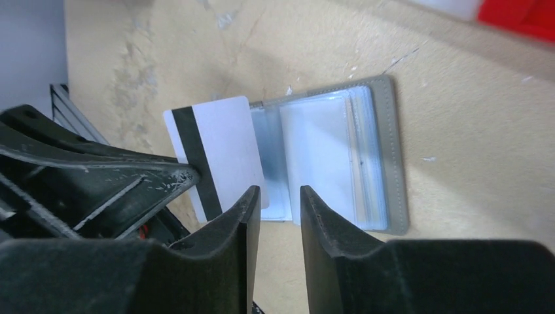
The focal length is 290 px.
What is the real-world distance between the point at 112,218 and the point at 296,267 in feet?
0.51

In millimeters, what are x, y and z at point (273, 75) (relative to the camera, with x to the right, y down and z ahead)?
(-7, -67, 220)

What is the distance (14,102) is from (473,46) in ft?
2.13

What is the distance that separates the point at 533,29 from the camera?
0.10m

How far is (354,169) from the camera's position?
0.19 metres

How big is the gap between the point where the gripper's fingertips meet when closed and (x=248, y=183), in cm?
5.7

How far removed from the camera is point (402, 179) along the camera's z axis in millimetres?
176

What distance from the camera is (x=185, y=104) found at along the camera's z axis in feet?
0.97

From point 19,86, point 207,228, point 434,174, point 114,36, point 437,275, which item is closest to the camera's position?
point 437,275

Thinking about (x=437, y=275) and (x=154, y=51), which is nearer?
(x=437, y=275)

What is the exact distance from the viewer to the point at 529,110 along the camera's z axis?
13.5 centimetres

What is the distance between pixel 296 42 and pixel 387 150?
0.10 meters

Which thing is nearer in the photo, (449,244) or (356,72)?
(449,244)

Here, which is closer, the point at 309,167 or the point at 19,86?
the point at 309,167

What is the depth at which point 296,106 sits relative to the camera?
0.20m

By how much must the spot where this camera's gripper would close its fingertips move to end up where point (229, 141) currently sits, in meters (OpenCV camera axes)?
(-0.034, -0.029, 0.041)

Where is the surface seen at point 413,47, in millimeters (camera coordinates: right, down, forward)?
(73, -64, 158)

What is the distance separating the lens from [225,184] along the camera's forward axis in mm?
199

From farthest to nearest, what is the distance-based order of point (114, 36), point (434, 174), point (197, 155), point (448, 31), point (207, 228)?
point (114, 36)
point (197, 155)
point (434, 174)
point (448, 31)
point (207, 228)

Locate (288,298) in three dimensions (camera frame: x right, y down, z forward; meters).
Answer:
(0.006, 0.133, 0.276)

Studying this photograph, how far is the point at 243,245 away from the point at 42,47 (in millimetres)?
577

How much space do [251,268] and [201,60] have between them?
8.58 inches

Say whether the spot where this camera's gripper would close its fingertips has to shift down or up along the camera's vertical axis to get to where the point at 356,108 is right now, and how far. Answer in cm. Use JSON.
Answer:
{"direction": "up", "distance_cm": 4.8}

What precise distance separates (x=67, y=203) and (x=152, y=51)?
0.20 meters

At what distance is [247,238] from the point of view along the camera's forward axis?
8.9 centimetres

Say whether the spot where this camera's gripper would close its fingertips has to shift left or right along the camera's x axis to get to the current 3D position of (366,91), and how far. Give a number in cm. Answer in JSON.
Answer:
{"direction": "right", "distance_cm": 5.2}

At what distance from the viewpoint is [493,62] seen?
0.14 meters
